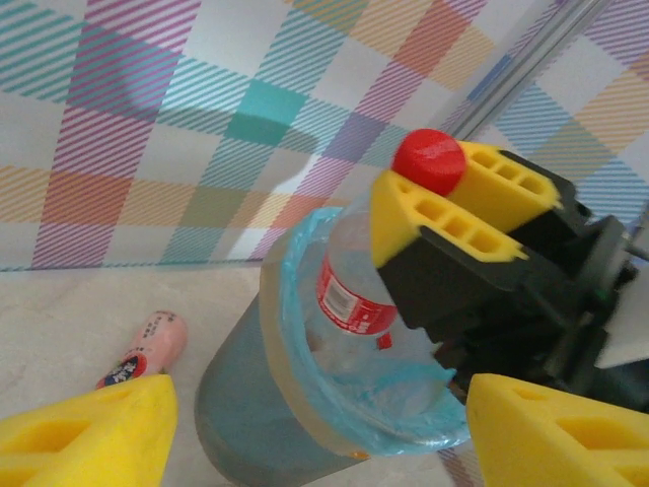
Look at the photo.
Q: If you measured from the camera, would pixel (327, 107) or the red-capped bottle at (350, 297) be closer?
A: the red-capped bottle at (350, 297)
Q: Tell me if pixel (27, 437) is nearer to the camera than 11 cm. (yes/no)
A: yes
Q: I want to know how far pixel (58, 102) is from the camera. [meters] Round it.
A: 0.38 m
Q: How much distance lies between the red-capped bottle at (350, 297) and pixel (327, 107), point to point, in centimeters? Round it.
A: 39 cm
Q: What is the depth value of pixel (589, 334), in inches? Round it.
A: 5 in
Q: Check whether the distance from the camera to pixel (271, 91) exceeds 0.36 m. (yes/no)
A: yes
